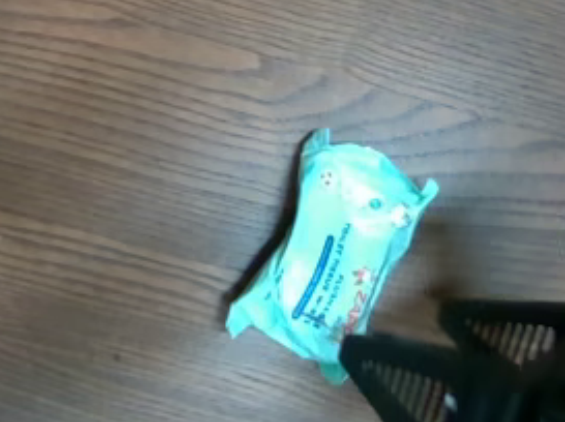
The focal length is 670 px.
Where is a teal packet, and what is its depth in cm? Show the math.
Position in the image: (305, 303)
Endpoints: (289, 346), (377, 152)
Size in the image = √((377 − 289)² + (346 − 152)²) = 213 px
True size ≈ 11.6 cm
Distance = focal length × true size / size in the image = 670 × 11.6 / 213 = 36.5 cm
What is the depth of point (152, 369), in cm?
37.8
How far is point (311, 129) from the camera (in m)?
0.39
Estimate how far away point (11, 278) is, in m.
0.38
